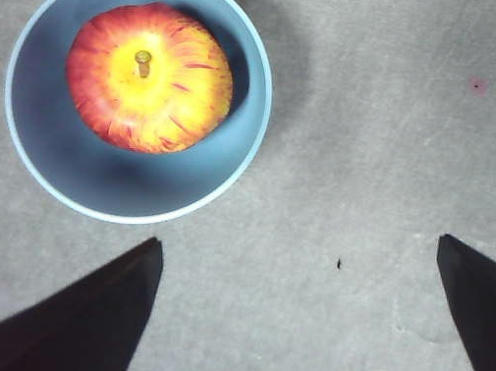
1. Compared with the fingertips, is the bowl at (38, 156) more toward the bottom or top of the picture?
top
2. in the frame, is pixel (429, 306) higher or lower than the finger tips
lower
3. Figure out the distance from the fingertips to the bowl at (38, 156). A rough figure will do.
14 cm
